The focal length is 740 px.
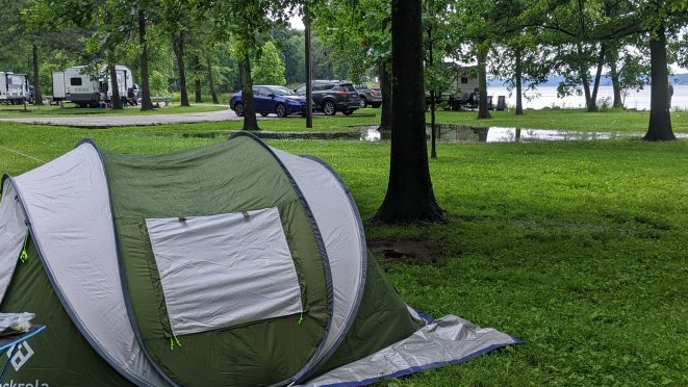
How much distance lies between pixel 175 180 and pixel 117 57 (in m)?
2.40

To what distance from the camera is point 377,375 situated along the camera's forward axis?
5.07 m

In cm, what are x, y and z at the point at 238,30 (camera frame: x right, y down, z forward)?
(-132, -204, 942)

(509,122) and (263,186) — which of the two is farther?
(509,122)

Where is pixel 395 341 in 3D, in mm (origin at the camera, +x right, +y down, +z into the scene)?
(383, 1110, 5514)

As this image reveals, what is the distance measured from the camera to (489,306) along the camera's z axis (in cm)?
646

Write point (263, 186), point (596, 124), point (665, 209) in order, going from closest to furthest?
point (263, 186)
point (665, 209)
point (596, 124)

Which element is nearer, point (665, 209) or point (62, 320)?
point (62, 320)

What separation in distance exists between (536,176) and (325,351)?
9.45 m

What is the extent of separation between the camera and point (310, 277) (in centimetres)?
521

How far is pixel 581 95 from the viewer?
4483cm

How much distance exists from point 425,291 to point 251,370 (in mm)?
2497

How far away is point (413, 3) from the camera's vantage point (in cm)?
932

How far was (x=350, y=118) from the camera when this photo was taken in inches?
1211

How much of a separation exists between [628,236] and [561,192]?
2976 mm

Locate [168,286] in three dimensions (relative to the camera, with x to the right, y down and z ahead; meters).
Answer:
(-1.13, 0.60, 4.81)

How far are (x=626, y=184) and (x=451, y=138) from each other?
29.7 feet

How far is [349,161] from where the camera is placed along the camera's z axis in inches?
614

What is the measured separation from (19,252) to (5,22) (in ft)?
149

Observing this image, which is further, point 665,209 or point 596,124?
point 596,124

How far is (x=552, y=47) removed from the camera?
22.6 meters

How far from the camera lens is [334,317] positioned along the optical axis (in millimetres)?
5223

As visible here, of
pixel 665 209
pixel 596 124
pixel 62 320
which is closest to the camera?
pixel 62 320
